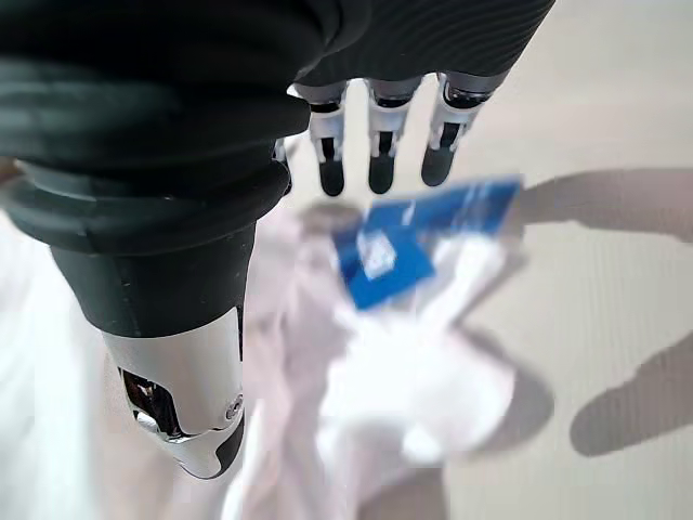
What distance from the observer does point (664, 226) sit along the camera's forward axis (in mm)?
162

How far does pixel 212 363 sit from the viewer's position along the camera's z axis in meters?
0.07

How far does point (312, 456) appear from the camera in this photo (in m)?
0.15

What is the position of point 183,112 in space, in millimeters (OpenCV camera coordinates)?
(-18, -20, 41)

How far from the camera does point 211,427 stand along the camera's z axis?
8.4 centimetres

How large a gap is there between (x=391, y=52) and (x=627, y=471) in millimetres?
169

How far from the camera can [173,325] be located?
63 millimetres

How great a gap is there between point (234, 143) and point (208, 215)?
0.01 m

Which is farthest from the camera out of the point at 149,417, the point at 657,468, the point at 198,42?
the point at 657,468

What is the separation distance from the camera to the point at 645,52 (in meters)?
0.23

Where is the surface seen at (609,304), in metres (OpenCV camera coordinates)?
(0.126, 0.013, 0.155)

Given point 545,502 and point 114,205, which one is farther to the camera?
point 545,502

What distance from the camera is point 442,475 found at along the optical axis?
0.480ft

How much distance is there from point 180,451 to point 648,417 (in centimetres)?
17.0

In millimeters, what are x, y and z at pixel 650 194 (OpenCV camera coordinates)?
(162, -42, 173)

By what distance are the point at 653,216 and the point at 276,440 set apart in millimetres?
212

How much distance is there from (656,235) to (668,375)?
0.07 metres

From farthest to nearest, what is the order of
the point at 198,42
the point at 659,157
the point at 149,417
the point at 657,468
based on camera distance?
the point at 659,157 → the point at 657,468 → the point at 149,417 → the point at 198,42

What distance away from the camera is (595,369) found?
146 mm

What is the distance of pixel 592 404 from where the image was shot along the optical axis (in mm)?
141

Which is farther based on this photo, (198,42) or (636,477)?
(636,477)

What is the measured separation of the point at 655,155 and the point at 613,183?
2.7cm
